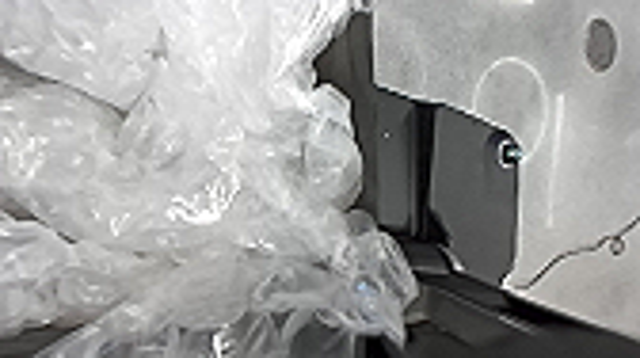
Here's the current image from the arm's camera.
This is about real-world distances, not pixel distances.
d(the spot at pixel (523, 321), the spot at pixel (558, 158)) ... 1.2 metres
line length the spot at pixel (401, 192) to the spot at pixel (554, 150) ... 1.0 metres
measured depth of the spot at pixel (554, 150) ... 1.2 metres
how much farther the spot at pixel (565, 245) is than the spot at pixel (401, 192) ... 0.7 metres
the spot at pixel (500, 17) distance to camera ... 1.1 metres
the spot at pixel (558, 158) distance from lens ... 1.2 metres
